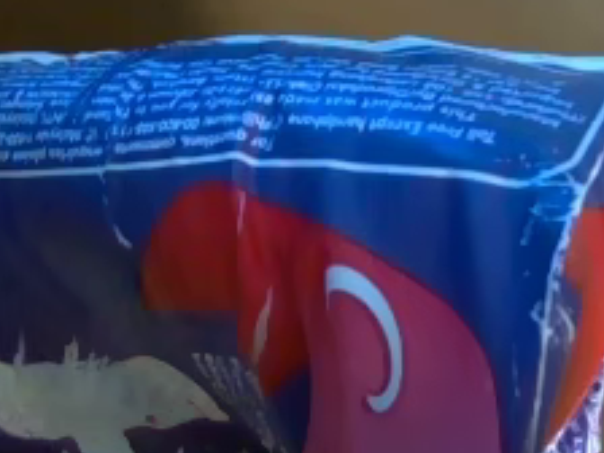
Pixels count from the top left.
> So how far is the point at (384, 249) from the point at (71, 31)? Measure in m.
0.158
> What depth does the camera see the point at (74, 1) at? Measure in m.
0.208
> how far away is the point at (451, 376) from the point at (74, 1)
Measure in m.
0.167
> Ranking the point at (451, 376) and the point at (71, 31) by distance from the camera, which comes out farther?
point at (71, 31)
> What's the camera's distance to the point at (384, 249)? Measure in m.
0.068
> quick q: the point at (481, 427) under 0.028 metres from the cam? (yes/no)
no
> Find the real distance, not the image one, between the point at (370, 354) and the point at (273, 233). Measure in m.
0.013
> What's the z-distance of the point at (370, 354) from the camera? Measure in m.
0.068
